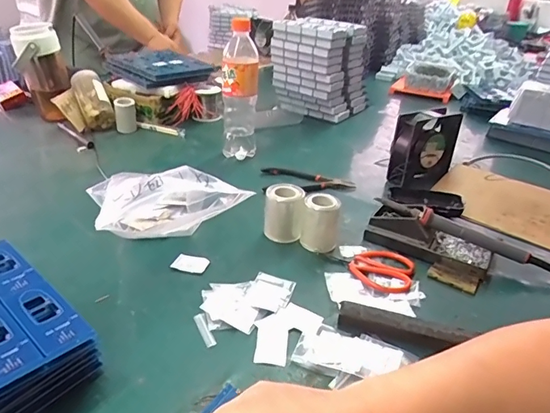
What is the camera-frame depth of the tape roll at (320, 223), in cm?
59.2
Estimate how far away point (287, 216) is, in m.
0.584
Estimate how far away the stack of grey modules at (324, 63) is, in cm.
108.2
